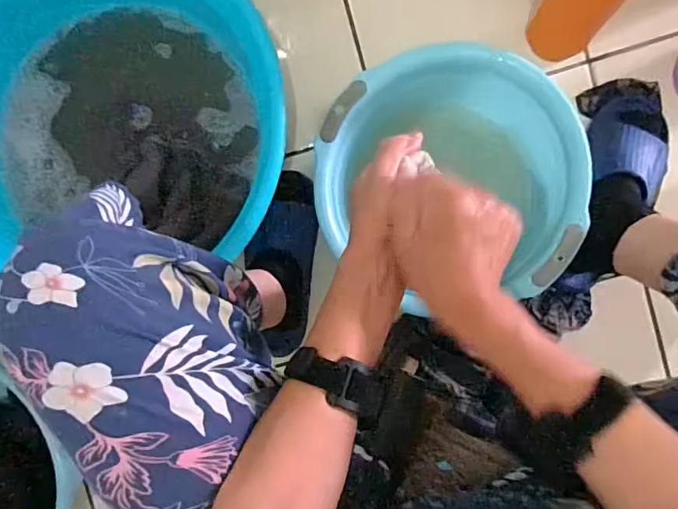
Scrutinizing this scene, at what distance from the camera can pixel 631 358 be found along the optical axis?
29.73 inches

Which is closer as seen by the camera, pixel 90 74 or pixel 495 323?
pixel 495 323

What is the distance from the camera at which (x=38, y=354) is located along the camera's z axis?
0.265 m

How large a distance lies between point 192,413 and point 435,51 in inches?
20.61

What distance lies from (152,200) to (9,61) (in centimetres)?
29.0

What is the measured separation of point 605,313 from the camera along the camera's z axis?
30.61 inches

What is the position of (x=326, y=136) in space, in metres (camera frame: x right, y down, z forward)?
(-0.018, -0.145, 0.654)

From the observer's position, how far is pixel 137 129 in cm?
72.5

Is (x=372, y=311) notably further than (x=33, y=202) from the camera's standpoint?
No

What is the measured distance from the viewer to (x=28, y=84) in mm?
729

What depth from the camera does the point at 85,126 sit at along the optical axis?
74.0 cm

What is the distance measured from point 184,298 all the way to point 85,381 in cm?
8.0

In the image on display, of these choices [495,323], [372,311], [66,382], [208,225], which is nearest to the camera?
[66,382]

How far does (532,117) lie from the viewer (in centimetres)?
66.3

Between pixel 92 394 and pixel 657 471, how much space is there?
324 mm

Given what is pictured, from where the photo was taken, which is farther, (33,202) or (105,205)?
(33,202)

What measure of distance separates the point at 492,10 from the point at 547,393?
2.145 ft

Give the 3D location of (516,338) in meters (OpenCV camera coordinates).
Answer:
(0.117, 0.058, 0.333)

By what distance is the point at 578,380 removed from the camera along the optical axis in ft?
1.022

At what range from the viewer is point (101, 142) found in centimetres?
73.3

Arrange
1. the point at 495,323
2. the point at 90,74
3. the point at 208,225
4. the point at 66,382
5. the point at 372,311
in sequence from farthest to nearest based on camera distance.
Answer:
1. the point at 90,74
2. the point at 208,225
3. the point at 372,311
4. the point at 495,323
5. the point at 66,382

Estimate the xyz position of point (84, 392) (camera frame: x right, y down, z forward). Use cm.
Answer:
(-14.8, 8.1, 27.1)

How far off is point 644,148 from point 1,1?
877 mm
